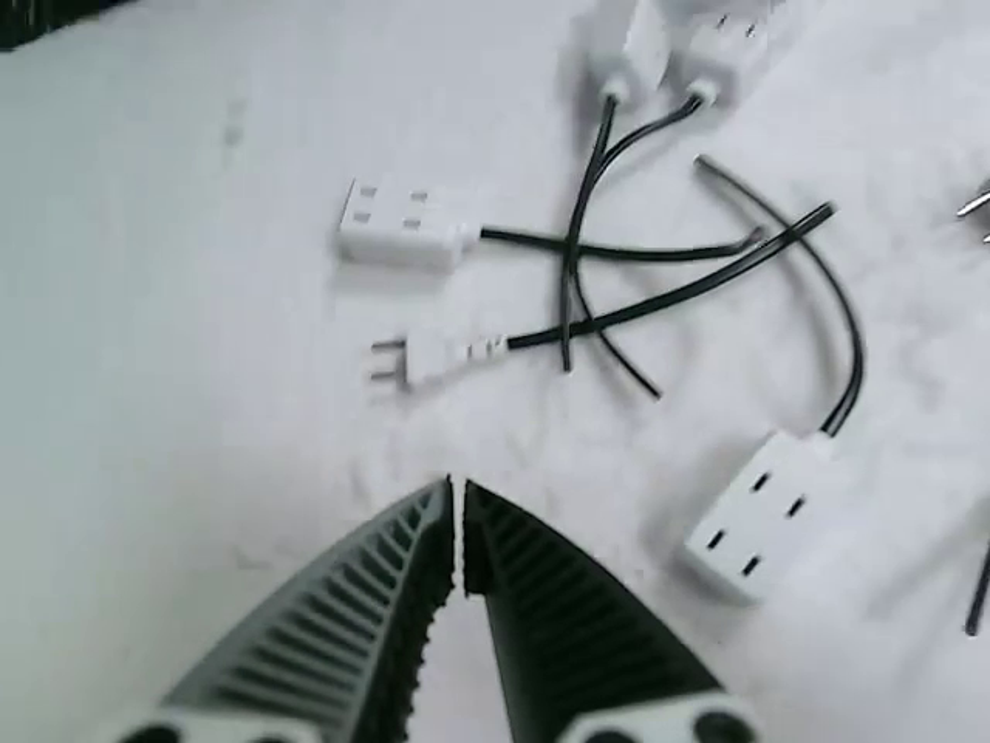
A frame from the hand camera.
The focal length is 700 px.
Query: What does the white plug at (764, 517) measure lengthwise, in cm? Roughly is fine. Reply in plain English.
Result: Measured end to end, the white plug at (764, 517) is approximately 6 cm.
